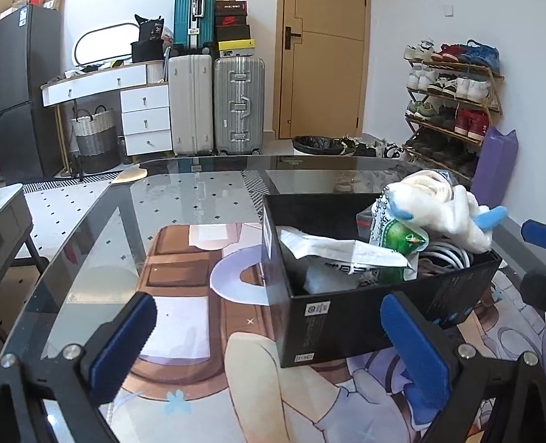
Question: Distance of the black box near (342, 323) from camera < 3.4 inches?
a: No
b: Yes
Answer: a

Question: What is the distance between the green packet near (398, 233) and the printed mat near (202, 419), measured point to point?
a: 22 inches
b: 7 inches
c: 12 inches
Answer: b

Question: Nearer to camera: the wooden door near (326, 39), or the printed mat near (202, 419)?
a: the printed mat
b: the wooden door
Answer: a

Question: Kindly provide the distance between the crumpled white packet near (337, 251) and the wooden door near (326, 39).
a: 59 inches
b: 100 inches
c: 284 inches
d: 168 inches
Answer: b

